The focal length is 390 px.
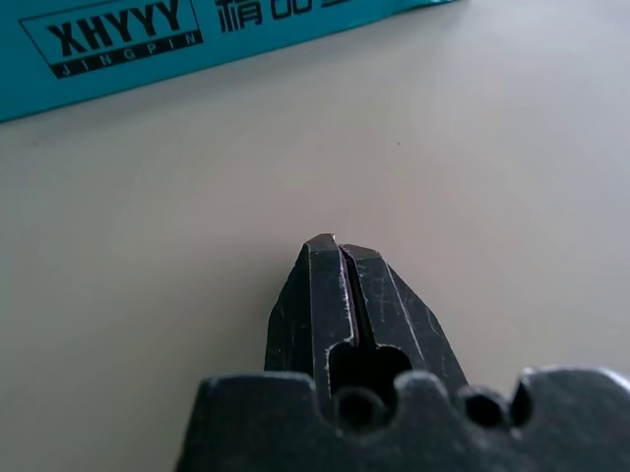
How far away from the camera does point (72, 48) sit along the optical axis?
0.14 metres

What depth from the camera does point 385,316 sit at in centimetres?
6.5

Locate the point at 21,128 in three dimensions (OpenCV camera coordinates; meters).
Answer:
(-0.118, -0.044, 0.156)

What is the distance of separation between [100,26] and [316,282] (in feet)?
0.46

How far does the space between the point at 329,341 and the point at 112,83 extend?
0.15 m

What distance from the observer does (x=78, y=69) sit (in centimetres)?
15.1

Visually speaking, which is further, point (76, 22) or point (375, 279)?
point (76, 22)

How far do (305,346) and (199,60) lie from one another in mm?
153

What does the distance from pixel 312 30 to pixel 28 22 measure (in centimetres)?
11.3

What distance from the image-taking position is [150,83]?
6.64 inches

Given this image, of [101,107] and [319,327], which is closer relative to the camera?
[319,327]

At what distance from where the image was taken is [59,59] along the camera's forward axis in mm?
145

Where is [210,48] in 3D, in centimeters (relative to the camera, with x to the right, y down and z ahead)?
(-4.4, -8.2, 16.8)

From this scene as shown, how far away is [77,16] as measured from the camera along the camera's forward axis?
13.7 cm

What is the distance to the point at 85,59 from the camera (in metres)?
0.15

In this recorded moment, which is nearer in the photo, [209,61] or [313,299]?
[313,299]

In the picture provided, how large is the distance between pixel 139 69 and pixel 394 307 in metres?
0.15

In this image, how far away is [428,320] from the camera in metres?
0.07

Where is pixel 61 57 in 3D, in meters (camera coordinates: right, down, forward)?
(-0.095, -0.068, 0.145)

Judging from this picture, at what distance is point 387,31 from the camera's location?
0.19 m
